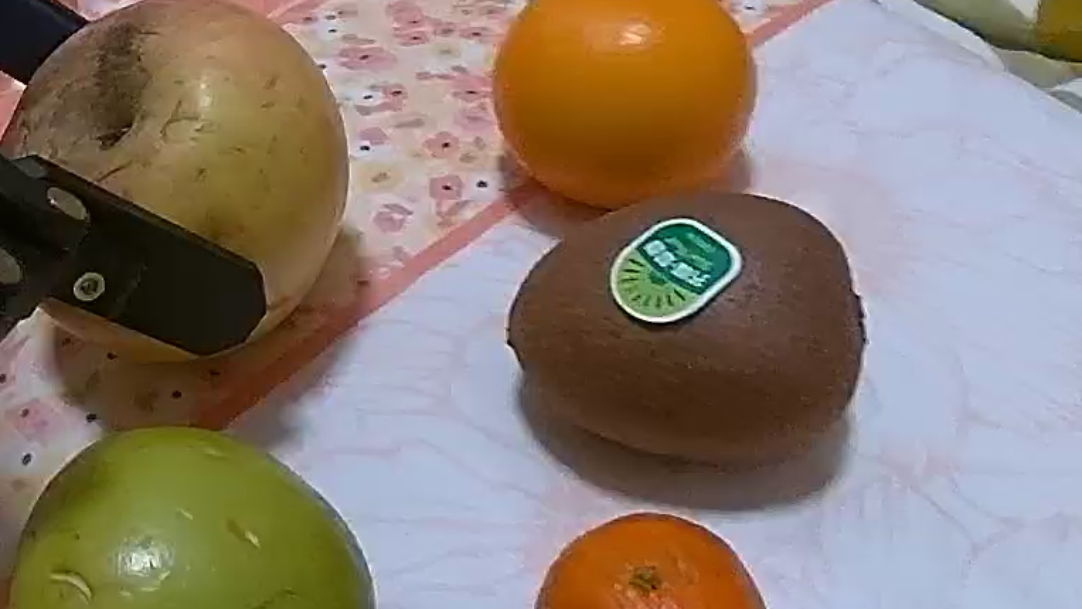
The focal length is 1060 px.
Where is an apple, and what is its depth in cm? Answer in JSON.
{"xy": [181, 568], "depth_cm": 12.5}
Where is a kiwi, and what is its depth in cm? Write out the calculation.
Position in the image: (732, 383)
Endpoints: (512, 301), (862, 345)
Apparent span = √((862 − 512)² + (345 − 301)²) = 353 px
Actual span ≈ 6.2 cm
Distance from the camera = focal length × actual span ÷ apparent span = 1060 × 6.2 ÷ 353 = 18.6 cm
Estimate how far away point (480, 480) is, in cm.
19.2
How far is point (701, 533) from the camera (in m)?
0.14
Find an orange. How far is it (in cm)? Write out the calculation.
Position in the image: (622, 75)
Endpoints: (498, 115), (751, 55)
Apparent span = √((751 − 498)² + (115 − 55)²) = 260 px
Actual span ≈ 5.6 cm
Distance from the camera = focal length × actual span ÷ apparent span = 1060 × 5.6 ÷ 260 = 22.8 cm
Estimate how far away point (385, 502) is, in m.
0.19
